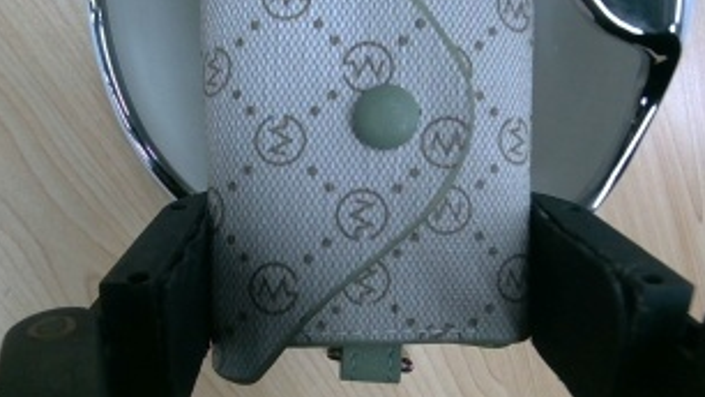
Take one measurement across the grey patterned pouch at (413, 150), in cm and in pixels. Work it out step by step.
Real size ≈ 5.2 cm
Edges: (213, 150), (528, 150)
Size in pixels = 528 - 213 = 315 px
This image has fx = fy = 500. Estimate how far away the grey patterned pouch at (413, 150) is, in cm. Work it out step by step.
Depth = focal length · real size / size in pixels = 500 · 5.2 / 315 = 8.3 cm
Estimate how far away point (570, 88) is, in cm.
12.3
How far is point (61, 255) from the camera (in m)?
0.18
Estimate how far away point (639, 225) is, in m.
0.27
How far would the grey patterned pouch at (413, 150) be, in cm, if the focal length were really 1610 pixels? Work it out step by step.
Depth = focal length · real size / size in pixels = 1610 · 5.2 / 315 = 26.6 cm
